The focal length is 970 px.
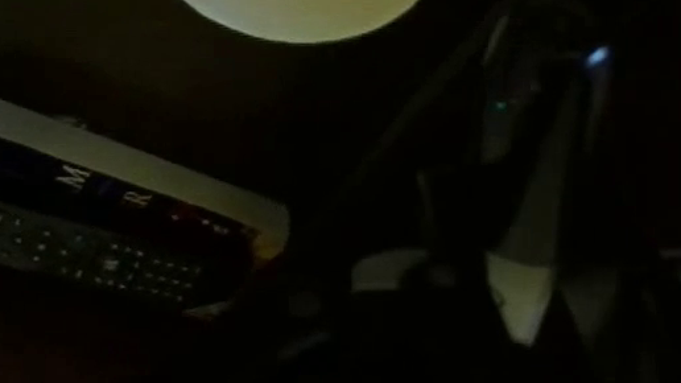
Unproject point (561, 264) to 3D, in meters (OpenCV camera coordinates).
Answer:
(0.037, 0.012, 0.164)

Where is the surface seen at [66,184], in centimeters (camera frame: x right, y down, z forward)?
(-14.0, -0.4, 49.9)

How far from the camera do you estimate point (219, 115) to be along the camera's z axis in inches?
20.15

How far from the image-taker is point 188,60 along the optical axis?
0.481 m

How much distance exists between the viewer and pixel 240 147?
53.2cm

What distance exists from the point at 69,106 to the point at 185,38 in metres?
0.083

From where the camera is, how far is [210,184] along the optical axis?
53.2 centimetres

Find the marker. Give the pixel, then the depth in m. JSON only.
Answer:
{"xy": [547, 196], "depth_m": 0.153}

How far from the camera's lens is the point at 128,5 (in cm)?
45.5

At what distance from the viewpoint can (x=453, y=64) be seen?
0.469 m

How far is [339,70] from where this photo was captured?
0.483m

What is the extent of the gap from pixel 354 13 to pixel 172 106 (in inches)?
8.49

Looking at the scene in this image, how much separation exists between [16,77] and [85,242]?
0.301 ft

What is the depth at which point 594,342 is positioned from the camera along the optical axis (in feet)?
0.495
